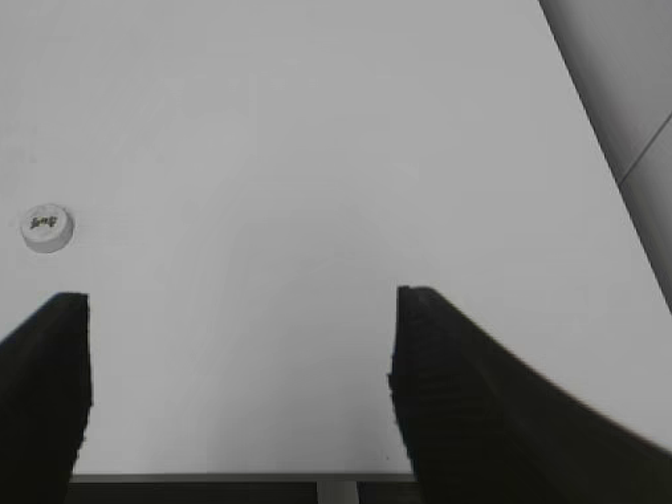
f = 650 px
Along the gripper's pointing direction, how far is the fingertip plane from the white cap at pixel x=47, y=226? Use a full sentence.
For the fingertips to be even with the white cap at pixel x=47, y=226, the arm must advance 27.6 cm.
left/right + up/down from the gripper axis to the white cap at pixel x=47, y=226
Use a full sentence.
In the tool frame, pointing the fingers straight at the white cap at pixel x=47, y=226 calls for a shift of 12.2 cm left and 11.2 cm down.
